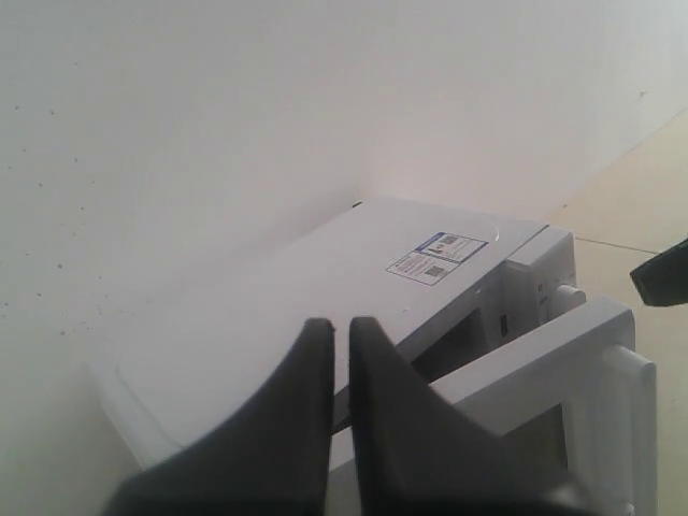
How far is the spot at pixel (662, 94) beyond the spot at pixel (681, 471) as seen from the camera? (in inches) Use a full sentence. From the viewpoint, the spot at pixel (662, 94) is farther than the spot at pixel (681, 471) by approximately 30.5 inches.
The microwave near (321, 289) — depth? (in inches) Use a full sentence. The microwave near (321, 289) is at a depth of 22.6 inches.
Which sits in front relative to the camera, the spot at pixel (120, 156) or the spot at pixel (531, 155)? Use a full sentence. For the spot at pixel (120, 156) versus the spot at pixel (531, 155), closer to the camera is the spot at pixel (120, 156).
What distance separates the spot at pixel (234, 198) from the camera? (in inches) Use a full sentence. The spot at pixel (234, 198) lies at roughly 26.2 inches from the camera.
Looking at this photo, what's the depth of the spot at pixel (290, 23)? (in inches) Use a full sentence. The spot at pixel (290, 23) lies at roughly 26.4 inches from the camera.
Could you check if the spot at pixel (577, 412) is closer to the camera than 11 inches? (yes/no) no
In three-dimensional space, how far apart are the spot at pixel (290, 23) and the microwave near (321, 289)? (in inches) Use a full sentence. The segment joining the spot at pixel (290, 23) and the microwave near (321, 289) has a length of 13.5 inches.
what's the real distance the spot at pixel (531, 155) to the spot at pixel (234, 198)
(in inches) Use a full sentence. The Euclidean distance from the spot at pixel (531, 155) to the spot at pixel (234, 198) measures 25.1 inches.
